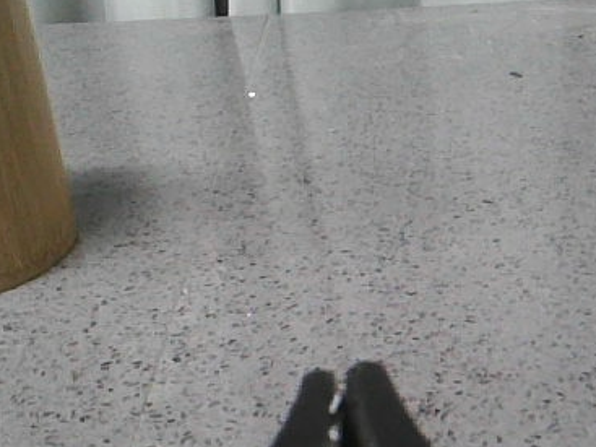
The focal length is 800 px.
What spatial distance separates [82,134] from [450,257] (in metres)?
0.236

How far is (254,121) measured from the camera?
44.4 centimetres

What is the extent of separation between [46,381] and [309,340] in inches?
3.23

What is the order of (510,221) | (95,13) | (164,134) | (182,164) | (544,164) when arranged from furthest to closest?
(95,13) > (164,134) > (182,164) > (544,164) > (510,221)

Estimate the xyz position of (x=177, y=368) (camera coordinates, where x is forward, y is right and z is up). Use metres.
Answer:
(0.254, -0.037, -0.045)

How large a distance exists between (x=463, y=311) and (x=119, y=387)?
11.3 cm

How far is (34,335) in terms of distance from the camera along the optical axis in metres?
0.276

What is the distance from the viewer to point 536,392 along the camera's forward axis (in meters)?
0.230

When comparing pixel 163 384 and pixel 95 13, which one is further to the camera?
pixel 95 13

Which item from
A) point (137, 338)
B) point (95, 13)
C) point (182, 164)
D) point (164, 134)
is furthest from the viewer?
point (95, 13)

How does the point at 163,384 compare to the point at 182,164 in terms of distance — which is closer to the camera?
the point at 163,384

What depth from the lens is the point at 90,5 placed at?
694 mm

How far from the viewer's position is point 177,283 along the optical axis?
29.7 centimetres

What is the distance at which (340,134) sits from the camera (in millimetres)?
418

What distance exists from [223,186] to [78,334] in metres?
0.118

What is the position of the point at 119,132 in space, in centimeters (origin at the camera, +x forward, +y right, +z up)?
(44.3, -9.7, 5.0)

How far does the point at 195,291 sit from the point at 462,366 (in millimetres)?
102

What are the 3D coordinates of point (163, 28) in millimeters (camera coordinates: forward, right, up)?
(632, -105, 153)

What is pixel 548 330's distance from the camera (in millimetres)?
254

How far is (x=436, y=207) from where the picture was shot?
33.5cm

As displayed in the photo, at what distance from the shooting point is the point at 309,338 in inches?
10.28

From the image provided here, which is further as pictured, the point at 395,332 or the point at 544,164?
the point at 544,164

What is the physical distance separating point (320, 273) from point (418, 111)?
0.573 feet
